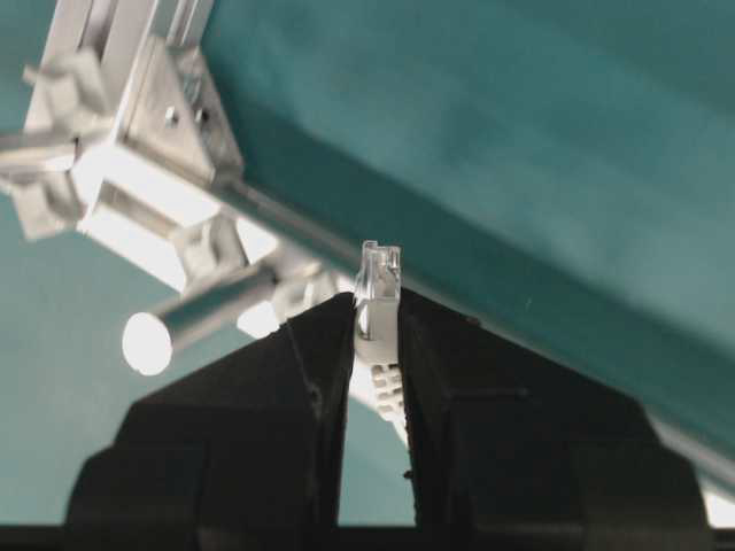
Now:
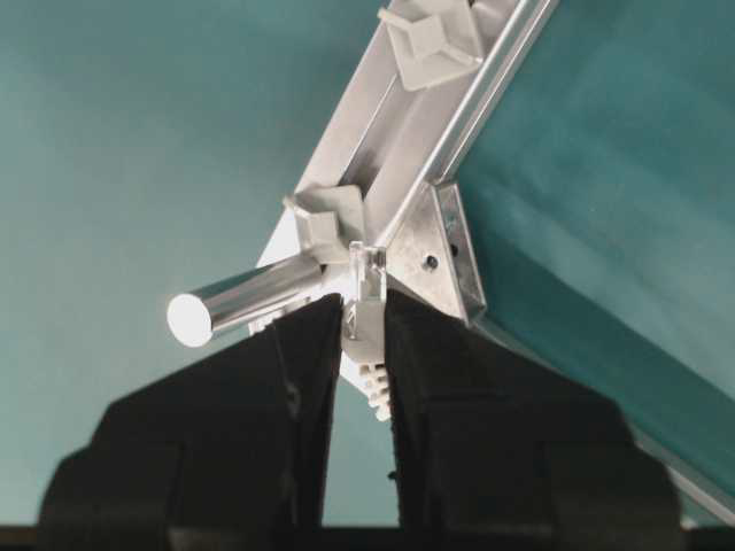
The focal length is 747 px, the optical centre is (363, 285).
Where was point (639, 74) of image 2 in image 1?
out of view
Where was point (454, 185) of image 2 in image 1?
[197, 49]
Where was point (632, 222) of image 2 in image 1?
[354, 63]
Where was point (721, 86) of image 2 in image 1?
out of view
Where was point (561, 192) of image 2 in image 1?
[293, 46]
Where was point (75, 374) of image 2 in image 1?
out of view
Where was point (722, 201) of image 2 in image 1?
[423, 31]
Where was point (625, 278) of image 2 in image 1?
[357, 117]
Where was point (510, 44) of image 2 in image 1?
out of view
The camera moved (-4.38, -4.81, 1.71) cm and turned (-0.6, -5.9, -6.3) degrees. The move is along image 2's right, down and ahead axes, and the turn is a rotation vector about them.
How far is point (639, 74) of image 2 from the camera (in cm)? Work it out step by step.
In image 1: out of view, so can't triangulate
Depth ~ 18.8 cm
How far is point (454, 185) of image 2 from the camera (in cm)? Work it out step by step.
In image 1: (197, 49)
Lens distortion: small
With the camera's turn undone = (197, 49) rotated by (0.6, 5.9, 6.3) degrees = (302, 32)
Shift in y = 32 - 185 = -153 px
Pixels from centre = 32 - 285 = -253 px
Depth = (focal length * move down - pixels from centre * move ahead) / shift = (747 * (-4.81) - (-253) * 1.71) / (-153) = (-3593.07 - (-432.63)) / (-153) = -3160.44 / (-153) = 20.7 cm
